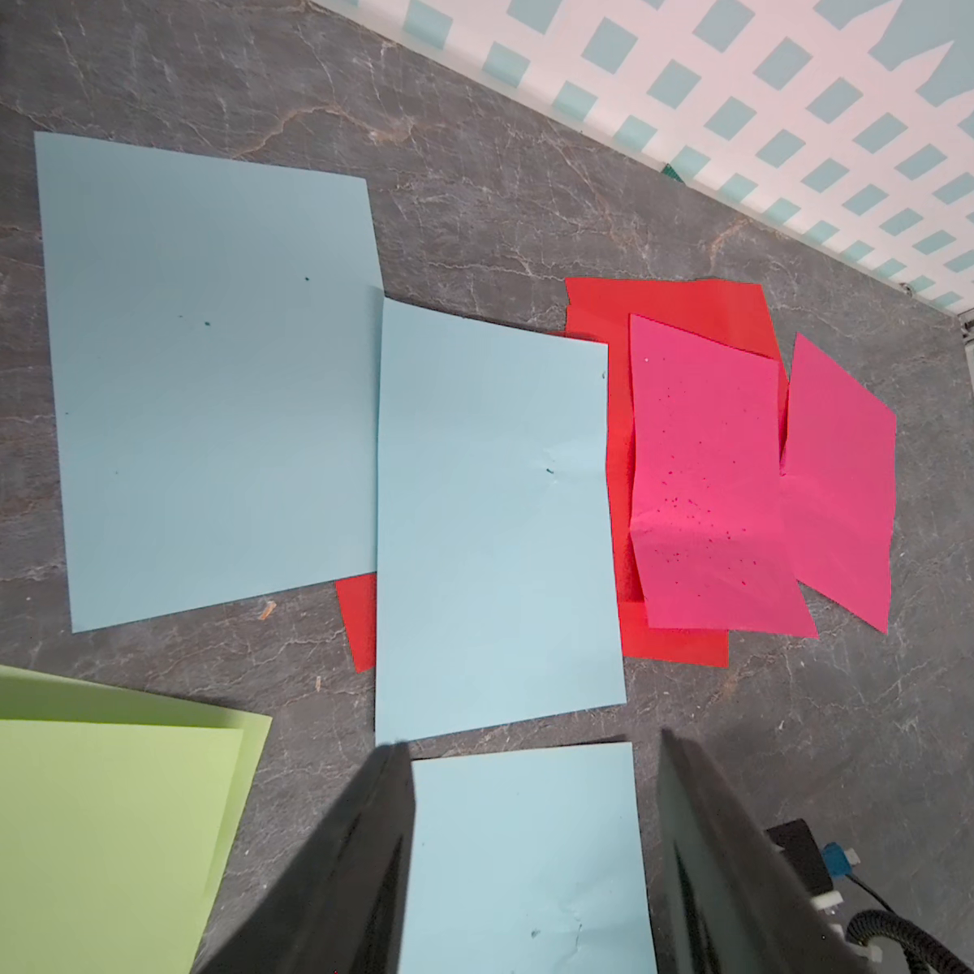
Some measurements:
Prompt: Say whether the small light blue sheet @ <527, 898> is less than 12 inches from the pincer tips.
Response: yes

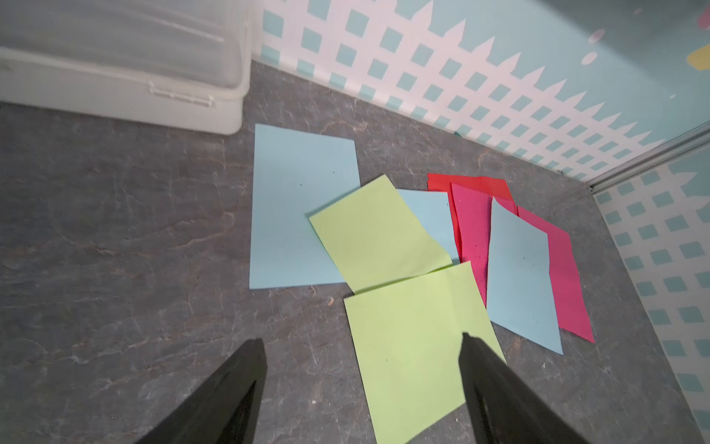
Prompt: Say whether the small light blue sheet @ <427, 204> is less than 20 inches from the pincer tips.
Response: yes

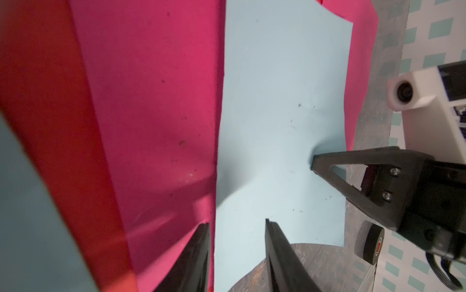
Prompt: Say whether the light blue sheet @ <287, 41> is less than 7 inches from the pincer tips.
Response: yes

